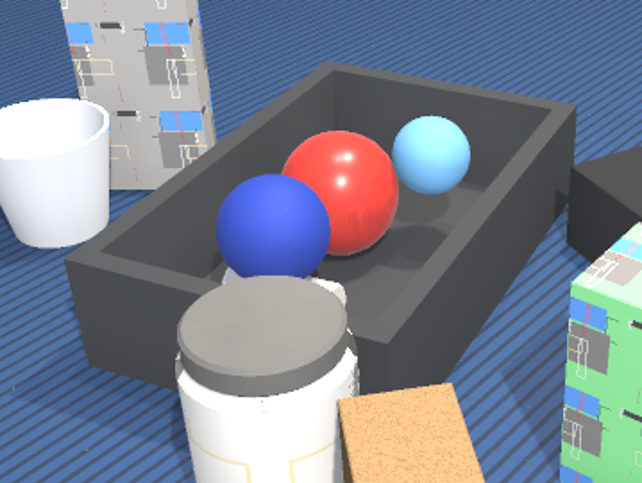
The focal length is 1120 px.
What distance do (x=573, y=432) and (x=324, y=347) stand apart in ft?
0.486

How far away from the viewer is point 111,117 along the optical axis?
83.4 centimetres

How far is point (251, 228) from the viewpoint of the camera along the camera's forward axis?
2.105 feet

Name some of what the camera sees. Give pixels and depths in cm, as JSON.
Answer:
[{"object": "ball", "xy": [431, 154], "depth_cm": 71.4}]

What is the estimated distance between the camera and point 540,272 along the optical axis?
0.733m

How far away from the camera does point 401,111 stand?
2.742 feet

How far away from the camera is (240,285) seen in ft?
1.713

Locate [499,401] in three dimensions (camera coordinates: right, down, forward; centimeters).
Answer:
(10.1, 9.1, 62.6)

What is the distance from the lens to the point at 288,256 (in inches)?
25.39

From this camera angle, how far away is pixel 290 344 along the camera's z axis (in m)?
0.481

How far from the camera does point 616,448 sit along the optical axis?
529 millimetres

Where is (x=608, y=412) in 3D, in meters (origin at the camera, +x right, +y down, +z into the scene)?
(0.137, 0.082, 0.521)
